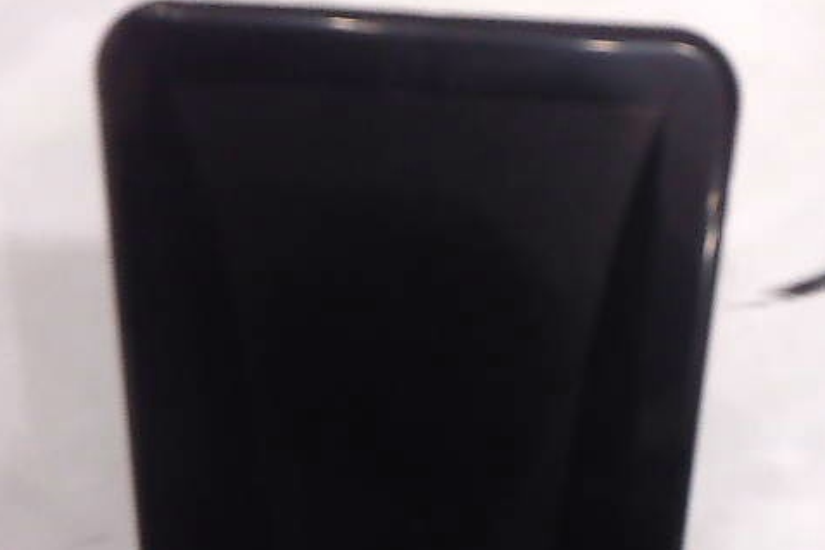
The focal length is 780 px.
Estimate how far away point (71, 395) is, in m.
0.11
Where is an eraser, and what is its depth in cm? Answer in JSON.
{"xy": [418, 371], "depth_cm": 6.6}
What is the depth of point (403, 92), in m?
0.06
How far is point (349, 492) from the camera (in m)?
0.07
